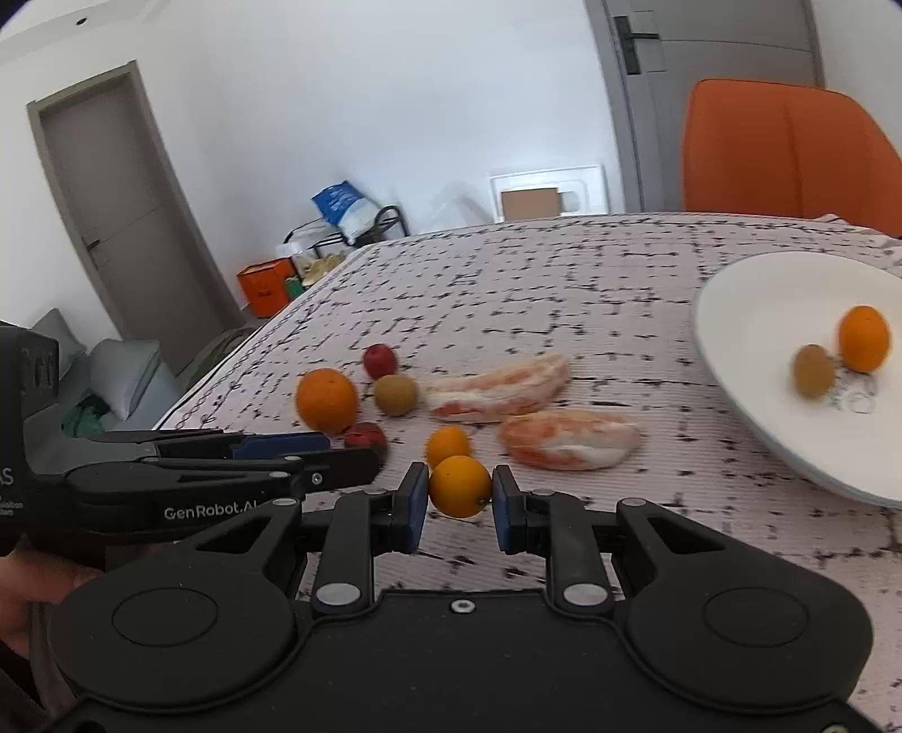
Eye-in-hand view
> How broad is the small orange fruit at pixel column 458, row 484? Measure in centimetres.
2.0
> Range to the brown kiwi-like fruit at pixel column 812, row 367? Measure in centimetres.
15.8
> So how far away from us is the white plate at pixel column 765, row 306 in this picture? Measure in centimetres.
21.0
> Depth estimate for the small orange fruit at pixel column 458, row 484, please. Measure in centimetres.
12.8
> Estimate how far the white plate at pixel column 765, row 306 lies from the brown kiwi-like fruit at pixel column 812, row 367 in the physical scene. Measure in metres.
0.065
